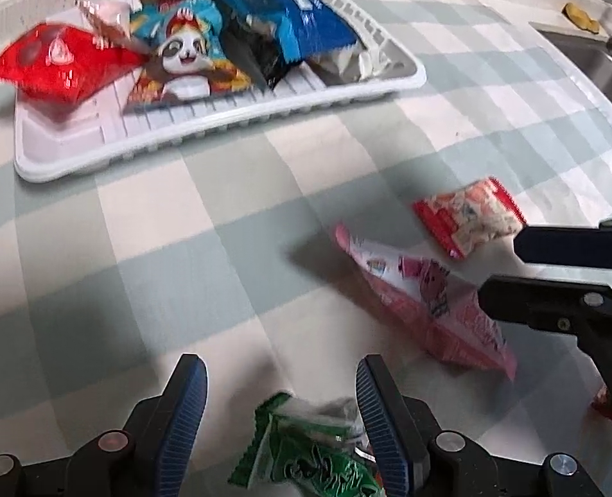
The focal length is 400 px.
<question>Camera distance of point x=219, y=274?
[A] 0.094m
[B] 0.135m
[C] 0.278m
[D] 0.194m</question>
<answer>D</answer>
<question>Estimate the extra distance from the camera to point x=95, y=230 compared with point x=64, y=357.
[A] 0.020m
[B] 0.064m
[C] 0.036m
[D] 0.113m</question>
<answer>C</answer>
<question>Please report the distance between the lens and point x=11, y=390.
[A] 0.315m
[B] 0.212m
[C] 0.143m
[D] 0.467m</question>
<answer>C</answer>
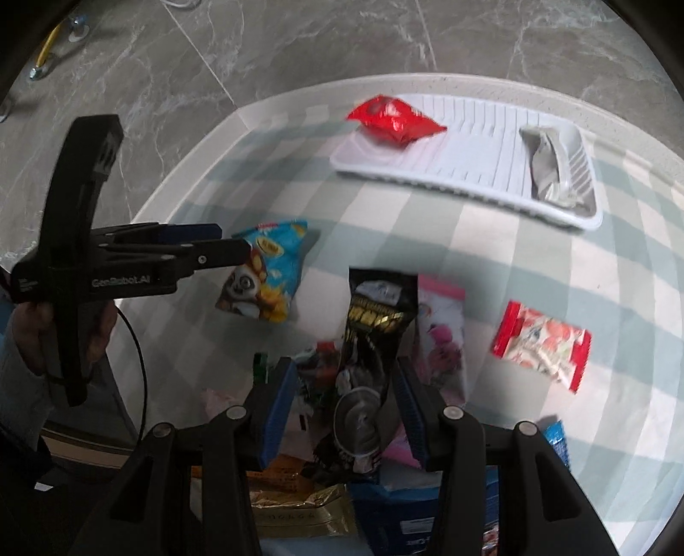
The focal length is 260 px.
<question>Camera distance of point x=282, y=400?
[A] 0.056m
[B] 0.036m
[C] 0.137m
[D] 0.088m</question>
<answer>D</answer>
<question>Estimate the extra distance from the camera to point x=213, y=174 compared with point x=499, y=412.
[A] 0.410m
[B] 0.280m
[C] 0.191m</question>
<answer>B</answer>
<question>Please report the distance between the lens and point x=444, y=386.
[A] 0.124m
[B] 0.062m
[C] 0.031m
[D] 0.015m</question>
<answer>A</answer>
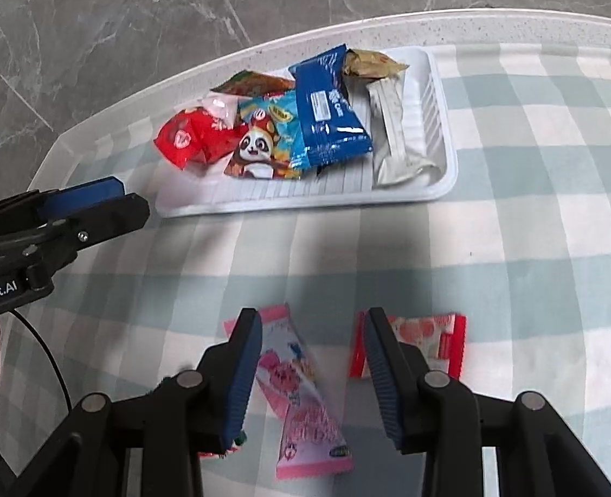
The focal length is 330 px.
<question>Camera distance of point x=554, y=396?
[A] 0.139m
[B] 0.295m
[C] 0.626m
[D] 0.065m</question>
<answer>A</answer>
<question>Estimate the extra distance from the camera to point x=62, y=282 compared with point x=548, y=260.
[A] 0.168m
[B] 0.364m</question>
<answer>A</answer>
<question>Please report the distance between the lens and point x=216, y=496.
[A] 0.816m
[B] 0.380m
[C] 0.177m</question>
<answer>C</answer>
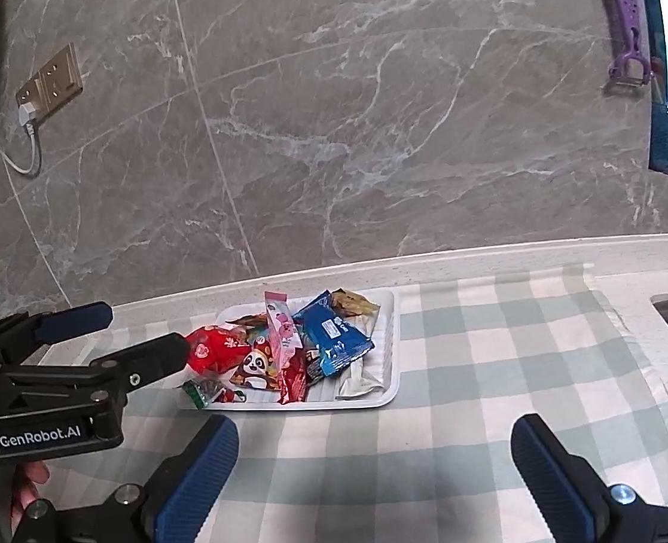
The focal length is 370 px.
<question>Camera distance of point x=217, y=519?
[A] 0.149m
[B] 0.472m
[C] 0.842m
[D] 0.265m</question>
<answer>D</answer>
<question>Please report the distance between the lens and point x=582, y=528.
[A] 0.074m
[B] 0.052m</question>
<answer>B</answer>
